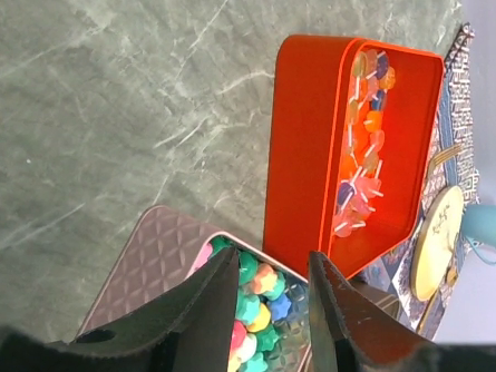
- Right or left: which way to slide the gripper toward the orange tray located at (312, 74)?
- Right.
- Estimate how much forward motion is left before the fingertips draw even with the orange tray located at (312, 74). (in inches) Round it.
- 7 inches.
